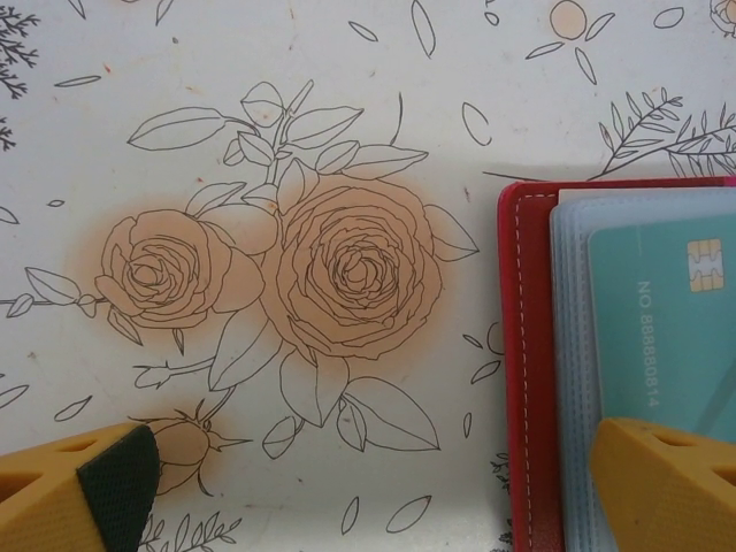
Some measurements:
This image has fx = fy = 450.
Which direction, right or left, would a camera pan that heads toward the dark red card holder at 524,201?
Right
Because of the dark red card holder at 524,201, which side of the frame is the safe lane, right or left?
Left
